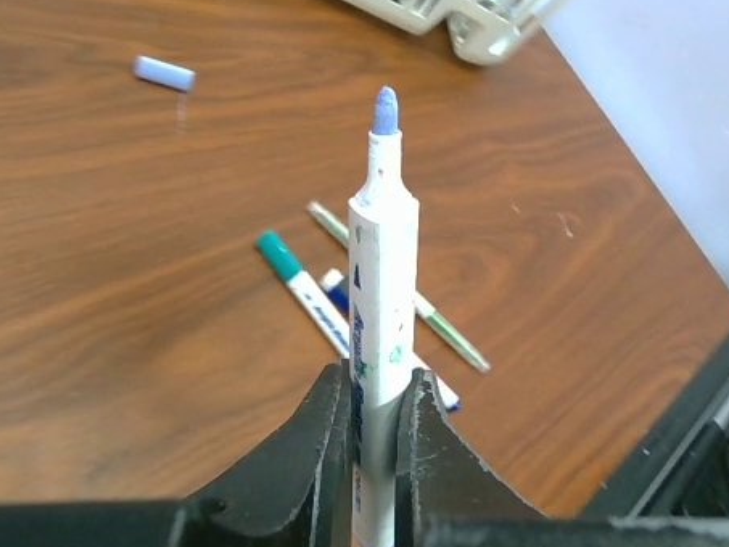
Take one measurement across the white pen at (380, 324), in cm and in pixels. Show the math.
True size ≈ 1.2 cm
Edge pixels: (352, 325), (415, 324)
Apparent size = sqrt((415 - 352)^2 + (325 - 324)^2) = 63 px
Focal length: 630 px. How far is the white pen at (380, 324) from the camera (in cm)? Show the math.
Distance from the camera = focal length * true size / apparent size = 630 * 1.2 / 63 = 12.0 cm
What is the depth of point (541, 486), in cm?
39.1
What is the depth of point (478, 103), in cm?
57.9
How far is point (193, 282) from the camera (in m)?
0.32
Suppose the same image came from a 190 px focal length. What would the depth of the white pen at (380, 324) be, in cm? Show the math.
Distance from the camera = focal length * true size / apparent size = 190 * 1.2 / 63 = 3.6 cm
